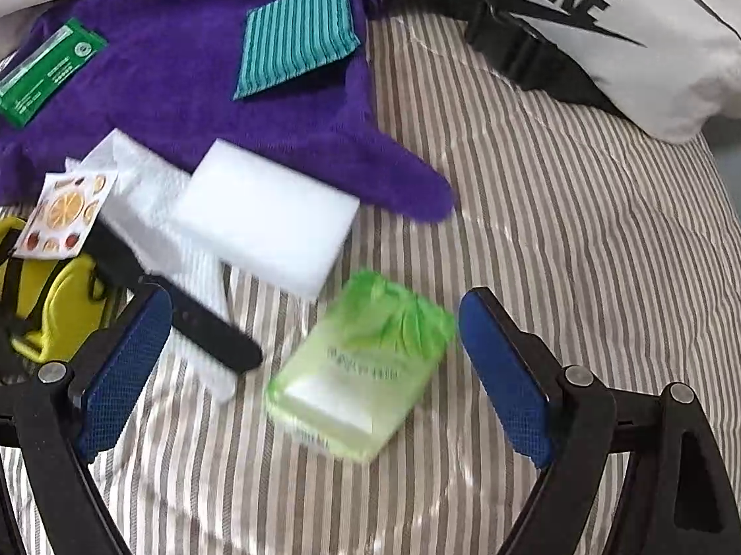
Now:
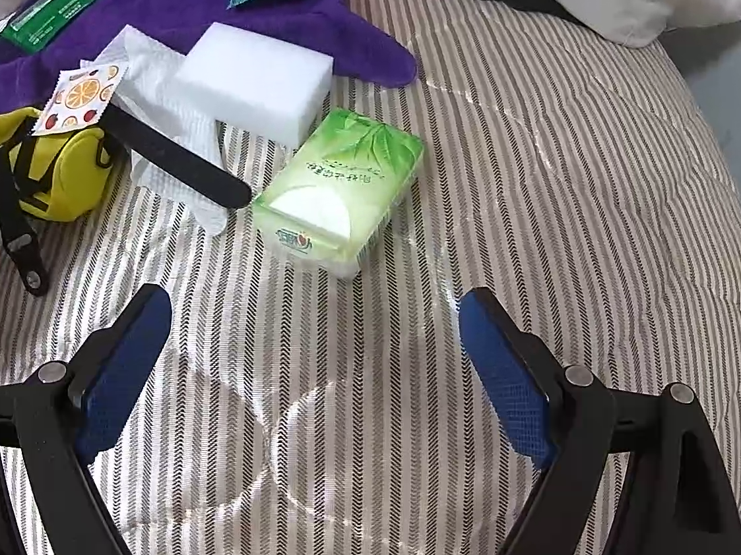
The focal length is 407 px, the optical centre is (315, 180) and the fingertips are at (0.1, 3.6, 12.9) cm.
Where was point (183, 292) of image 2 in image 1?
[191, 459]
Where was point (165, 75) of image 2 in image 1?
[160, 195]
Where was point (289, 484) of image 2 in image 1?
out of view
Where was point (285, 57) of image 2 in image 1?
[301, 198]
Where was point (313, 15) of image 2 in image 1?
[335, 133]
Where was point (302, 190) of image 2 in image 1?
[320, 377]
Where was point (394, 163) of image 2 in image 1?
[425, 352]
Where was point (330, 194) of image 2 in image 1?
[351, 386]
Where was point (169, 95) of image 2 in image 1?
[165, 219]
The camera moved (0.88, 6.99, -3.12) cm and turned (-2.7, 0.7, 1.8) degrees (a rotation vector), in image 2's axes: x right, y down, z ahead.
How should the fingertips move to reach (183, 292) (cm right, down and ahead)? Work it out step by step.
Match in image 1: (191, 459)
Lens distortion: too large to triangulate
Estimated depth: about 18.9 cm
Right of the camera: about -6.5 cm
Down from the camera: about 5.6 cm
Offset = (right, down, depth) - fingertips = (-6.5, 5.6, 18.9) - (0.1, 3.6, 12.9) = (-6.6, 2.0, 6.0) cm
Would closing now pinch that exact spot? no
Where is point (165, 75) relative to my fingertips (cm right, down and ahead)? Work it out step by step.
Match in image 1: (160, 195)
Lens distortion: too large to triangulate
Estimated depth: about 24.0 cm
Right of the camera: about -9.5 cm
Down from the camera: about -6.6 cm
Offset = (right, down, depth) - fingertips = (-9.5, -6.6, 24.0) - (0.1, 3.6, 12.9) = (-9.6, -10.2, 11.1) cm
Would closing now pinch that exact spot? no
